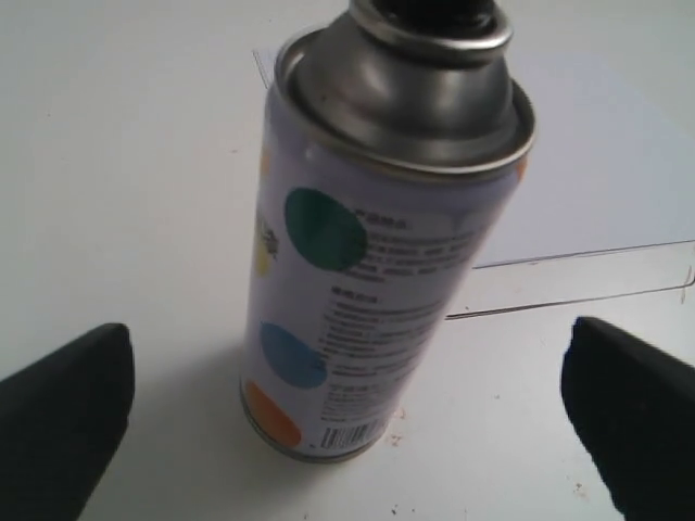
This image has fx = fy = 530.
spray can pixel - (369, 272)
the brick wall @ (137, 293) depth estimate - Not in frame
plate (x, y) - Plate not visible
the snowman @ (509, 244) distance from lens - No snowman in view
